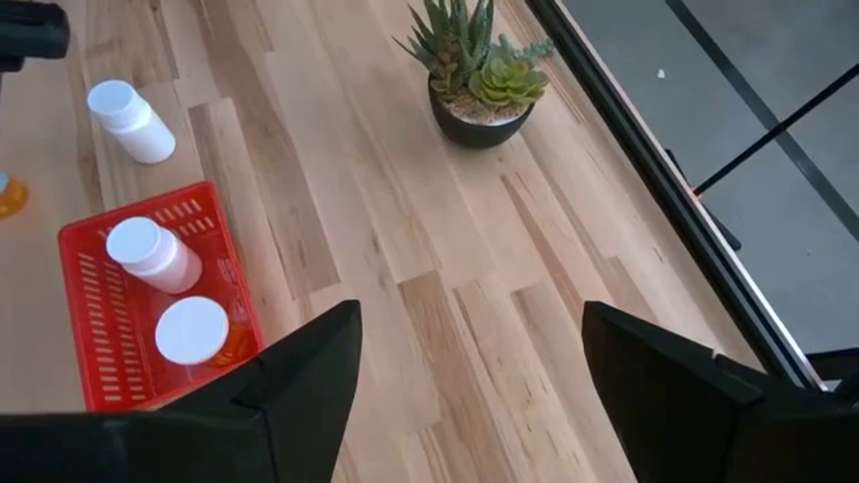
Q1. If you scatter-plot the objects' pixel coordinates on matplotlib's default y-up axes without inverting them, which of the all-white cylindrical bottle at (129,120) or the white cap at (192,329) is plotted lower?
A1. the all-white cylindrical bottle

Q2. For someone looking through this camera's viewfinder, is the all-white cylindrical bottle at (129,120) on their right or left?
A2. left

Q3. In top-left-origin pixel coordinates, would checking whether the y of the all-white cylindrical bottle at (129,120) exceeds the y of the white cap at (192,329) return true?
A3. no

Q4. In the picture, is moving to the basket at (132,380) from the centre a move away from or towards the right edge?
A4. away from

